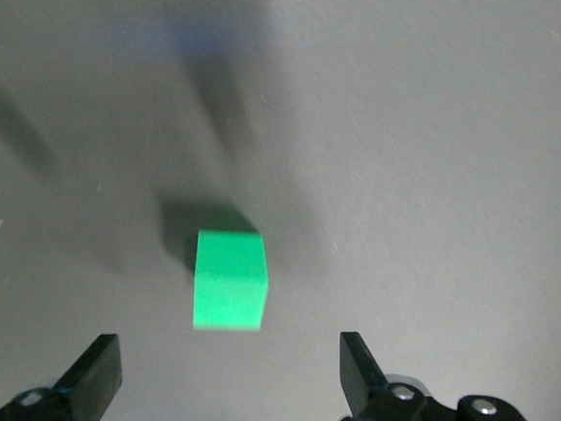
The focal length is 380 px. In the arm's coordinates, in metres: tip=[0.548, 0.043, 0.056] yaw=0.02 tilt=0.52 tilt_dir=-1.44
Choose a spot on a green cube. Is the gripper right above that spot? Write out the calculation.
Green cube: pixel (231, 279)
Where the gripper would land: (230, 306)
Gap right in the picture ~ 0.001 m
Gap up in the picture ~ 0.016 m
Picture right, in the arm's axes = (cos(yaw), sin(yaw)) = (cos(0.02), sin(0.02)) = (1.000, 0.020)
Picture up, in the arm's axes = (-sin(yaw), cos(yaw)) = (-0.020, 1.000)
Move = gap right * picture right + gap up * picture up = 0.001 * (1.000, 0.020) + 0.016 * (-0.020, 1.000) = (0.001, 0.016) m
Goal = tip + move = (0.548, 0.043) + (0.001, 0.016) = (0.549, 0.059) m
Distance to move = sqrt(0.001**2 + 0.016**2) = 0.016 m
Lined up (within 0.02 m)? 0.016 < 0.02, so yes
